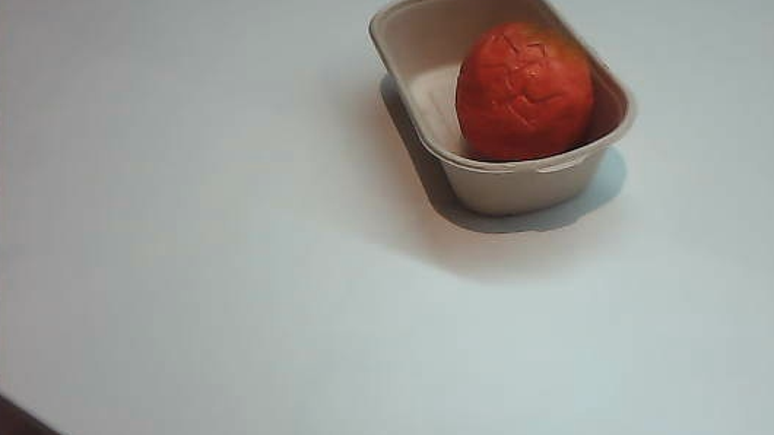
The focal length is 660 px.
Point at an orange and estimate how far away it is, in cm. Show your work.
Position in the image: (523, 83)
Opposite edges: (457, 91), (592, 91)
Size in pixels = 592 - 457 = 135 px
Real size: about 7.1 cm
Distance from the camera = focal length * real size / size in pixels = 660 * 7.1 / 135 = 34.7 cm
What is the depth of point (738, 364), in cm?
28.9
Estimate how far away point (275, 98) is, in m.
0.443
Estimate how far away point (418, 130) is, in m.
0.333
